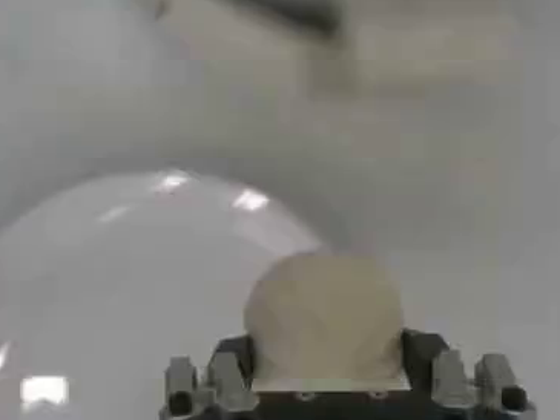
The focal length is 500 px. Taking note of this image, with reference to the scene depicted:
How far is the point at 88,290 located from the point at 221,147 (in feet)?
0.459

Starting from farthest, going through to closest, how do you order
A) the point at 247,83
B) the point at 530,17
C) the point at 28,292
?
the point at 530,17 > the point at 247,83 > the point at 28,292

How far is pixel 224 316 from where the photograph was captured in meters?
0.373

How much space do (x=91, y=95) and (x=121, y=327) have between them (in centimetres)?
16.7

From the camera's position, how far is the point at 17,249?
342 millimetres

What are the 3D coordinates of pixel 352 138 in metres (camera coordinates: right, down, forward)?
(0.058, -0.057, 0.402)

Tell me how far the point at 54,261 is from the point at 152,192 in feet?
0.266

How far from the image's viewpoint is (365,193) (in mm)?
401

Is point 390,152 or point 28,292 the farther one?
point 390,152

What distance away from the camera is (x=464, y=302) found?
411 millimetres

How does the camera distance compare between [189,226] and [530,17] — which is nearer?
[189,226]

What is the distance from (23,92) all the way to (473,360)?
0.404 m

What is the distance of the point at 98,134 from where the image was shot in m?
0.368

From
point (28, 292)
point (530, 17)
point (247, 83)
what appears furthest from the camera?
point (530, 17)

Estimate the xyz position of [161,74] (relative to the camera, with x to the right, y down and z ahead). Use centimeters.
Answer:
(-8.7, -10.0, 37.8)

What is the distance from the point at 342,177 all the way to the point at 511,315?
191 millimetres

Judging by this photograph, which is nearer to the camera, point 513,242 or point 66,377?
point 66,377

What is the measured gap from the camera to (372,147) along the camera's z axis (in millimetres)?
405

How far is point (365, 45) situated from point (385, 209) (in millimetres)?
165

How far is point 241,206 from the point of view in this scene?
1.220 ft

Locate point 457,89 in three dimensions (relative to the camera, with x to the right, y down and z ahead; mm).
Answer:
(152, -103, 423)

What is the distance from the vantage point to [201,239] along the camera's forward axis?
0.370 metres

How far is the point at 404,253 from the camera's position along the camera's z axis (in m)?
0.404
